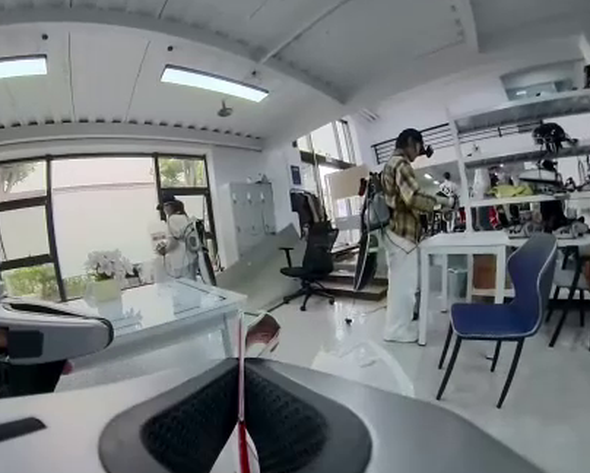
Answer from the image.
the depth at the surface at (158, 348)?

39.6cm

Need depth of the surface at (161, 291) from the camera.

73.3cm

Which is at less depth: the surface at (104, 339) or the surface at (393, 216)?

the surface at (104, 339)

Out of the surface at (248, 276) and the surface at (212, 208), which one is the farther away?

the surface at (212, 208)

how far is the surface at (212, 208) from the surface at (393, 216) in real life

320.0cm

